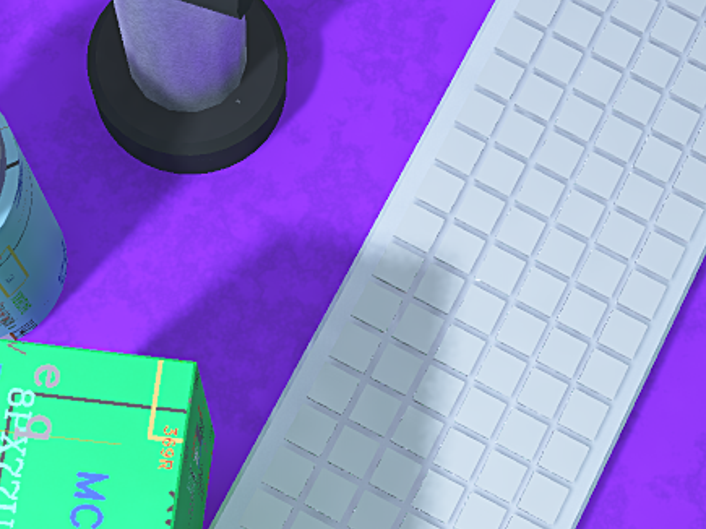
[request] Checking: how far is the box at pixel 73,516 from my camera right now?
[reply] About 44.2 centimetres.
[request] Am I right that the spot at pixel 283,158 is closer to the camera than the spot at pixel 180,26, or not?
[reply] no
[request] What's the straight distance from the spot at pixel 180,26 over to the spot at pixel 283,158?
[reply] It comes to 13.0 centimetres.
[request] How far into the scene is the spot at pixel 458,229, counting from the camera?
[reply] 63.5 centimetres, roughly.
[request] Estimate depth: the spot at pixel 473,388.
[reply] Looks like 62.0 centimetres.
